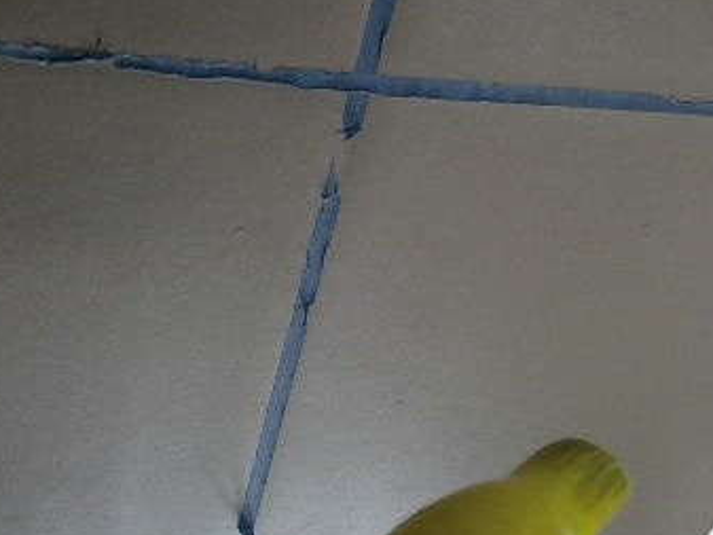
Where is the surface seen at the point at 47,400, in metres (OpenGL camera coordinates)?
(-0.151, -0.065, -0.483)

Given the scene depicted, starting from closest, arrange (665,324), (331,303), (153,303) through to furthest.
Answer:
(153,303) → (331,303) → (665,324)

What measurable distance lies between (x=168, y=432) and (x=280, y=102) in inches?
7.91

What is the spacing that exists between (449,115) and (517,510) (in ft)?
0.944

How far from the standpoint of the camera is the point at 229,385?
51.6 centimetres

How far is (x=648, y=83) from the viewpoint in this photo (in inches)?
18.67

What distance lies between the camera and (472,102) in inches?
17.73

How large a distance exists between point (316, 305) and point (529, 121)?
139 mm

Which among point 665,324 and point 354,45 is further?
point 665,324

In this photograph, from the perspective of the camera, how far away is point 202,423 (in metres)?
0.528

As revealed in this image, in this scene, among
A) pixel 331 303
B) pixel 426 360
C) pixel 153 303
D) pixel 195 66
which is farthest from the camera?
pixel 426 360

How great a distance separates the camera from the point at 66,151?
1.322ft

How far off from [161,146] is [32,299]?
0.095 meters

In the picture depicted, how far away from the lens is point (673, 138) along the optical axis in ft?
1.647

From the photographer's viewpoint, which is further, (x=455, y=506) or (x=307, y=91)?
(x=307, y=91)

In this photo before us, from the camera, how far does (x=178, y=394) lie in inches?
19.99

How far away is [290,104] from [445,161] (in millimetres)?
85

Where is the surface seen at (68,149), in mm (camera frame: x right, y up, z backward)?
(-116, 48, -403)

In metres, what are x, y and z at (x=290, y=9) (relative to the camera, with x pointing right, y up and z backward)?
(-0.026, 0.102, -0.395)

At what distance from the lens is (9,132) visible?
1.281 ft

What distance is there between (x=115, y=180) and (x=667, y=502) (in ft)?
1.677

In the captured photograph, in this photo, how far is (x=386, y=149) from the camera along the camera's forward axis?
1.481ft
